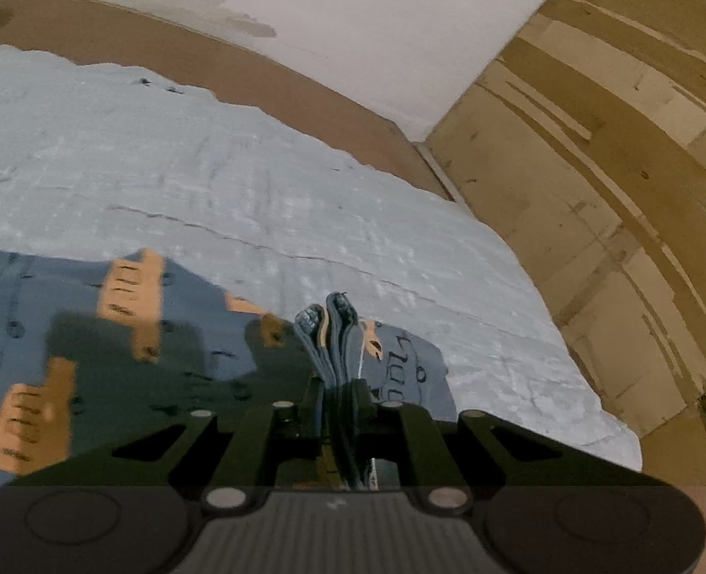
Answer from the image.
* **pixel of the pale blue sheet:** (182, 174)
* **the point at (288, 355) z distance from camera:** 26 cm
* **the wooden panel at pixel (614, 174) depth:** 80 cm
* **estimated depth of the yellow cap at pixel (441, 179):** can't see any yellow cap
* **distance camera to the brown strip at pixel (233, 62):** 89 cm
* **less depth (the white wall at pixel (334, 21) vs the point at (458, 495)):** the point at (458, 495)
